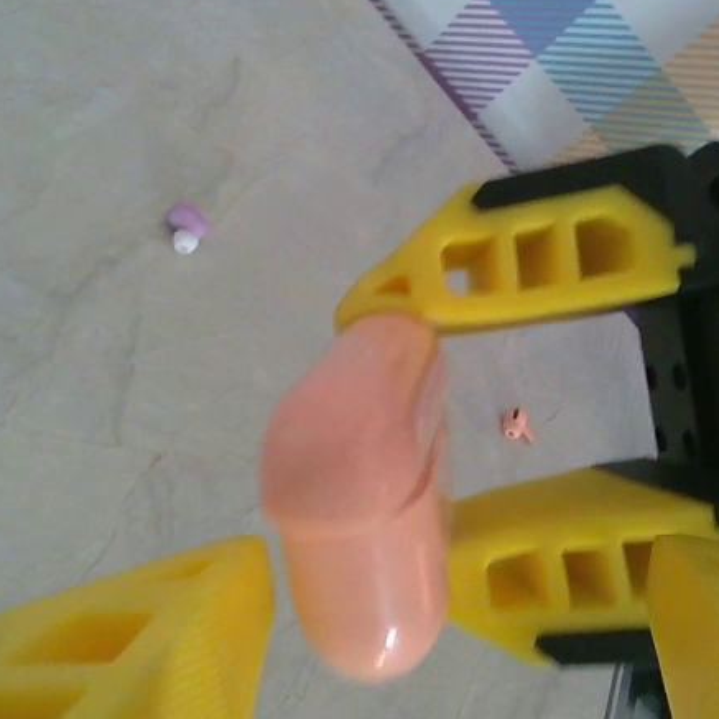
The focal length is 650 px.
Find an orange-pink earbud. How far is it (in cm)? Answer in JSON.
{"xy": [515, 423], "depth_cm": 44.3}
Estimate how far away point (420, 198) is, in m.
0.518
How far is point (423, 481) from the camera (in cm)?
8.6
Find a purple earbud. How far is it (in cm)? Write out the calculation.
Location: (186, 229)
Endpoints: (186, 204), (186, 254)
Size in the image = 254 - 204 = 50 px
Physical size ≈ 2.6 cm
Depth = focal length · physical size / size in the image = 650 · 2.6 / 50 = 33.8 cm
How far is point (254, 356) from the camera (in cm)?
33.2
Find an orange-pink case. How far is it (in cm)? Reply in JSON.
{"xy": [366, 489], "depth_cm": 7.7}
